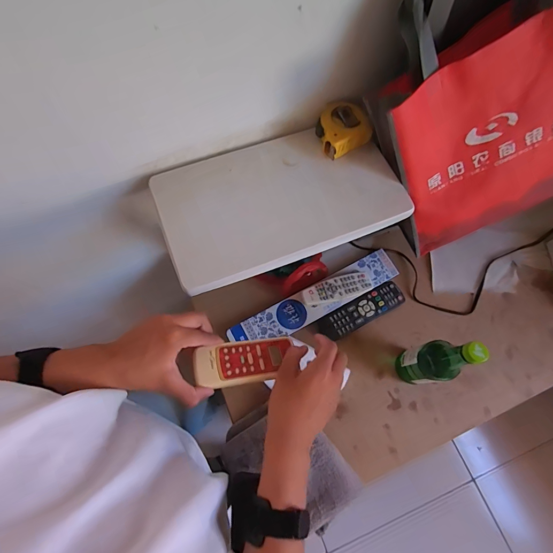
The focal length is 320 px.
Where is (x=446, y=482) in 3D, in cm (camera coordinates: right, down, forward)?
(62.9, 75.9, 119.3)

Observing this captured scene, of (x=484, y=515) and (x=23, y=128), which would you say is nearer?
(x=23, y=128)

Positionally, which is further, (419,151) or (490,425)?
(490,425)

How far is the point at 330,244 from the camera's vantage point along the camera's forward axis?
463 mm

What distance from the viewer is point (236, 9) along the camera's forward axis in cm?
29.5

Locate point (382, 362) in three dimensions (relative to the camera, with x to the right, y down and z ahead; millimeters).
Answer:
(205, 165, 623)

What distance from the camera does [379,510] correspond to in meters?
1.181

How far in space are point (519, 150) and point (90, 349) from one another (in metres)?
0.618

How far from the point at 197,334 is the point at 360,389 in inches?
14.32

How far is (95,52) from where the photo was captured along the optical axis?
10.20 inches

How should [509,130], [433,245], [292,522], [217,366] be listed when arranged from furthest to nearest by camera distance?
[433,245]
[509,130]
[217,366]
[292,522]

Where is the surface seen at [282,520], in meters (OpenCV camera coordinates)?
(0.006, 0.227, 0.301)

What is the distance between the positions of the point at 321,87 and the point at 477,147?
23.8 centimetres

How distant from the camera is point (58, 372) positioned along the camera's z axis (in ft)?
1.073

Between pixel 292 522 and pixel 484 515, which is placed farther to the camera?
pixel 484 515

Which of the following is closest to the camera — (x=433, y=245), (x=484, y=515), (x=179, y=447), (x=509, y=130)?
(x=179, y=447)

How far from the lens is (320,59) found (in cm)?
42.1

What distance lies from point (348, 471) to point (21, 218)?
61.4cm

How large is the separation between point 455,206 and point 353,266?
0.218 metres

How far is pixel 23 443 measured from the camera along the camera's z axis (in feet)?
0.657

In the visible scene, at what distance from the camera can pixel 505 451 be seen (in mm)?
1330

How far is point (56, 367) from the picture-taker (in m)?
0.331

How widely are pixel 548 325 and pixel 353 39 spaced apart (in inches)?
25.98
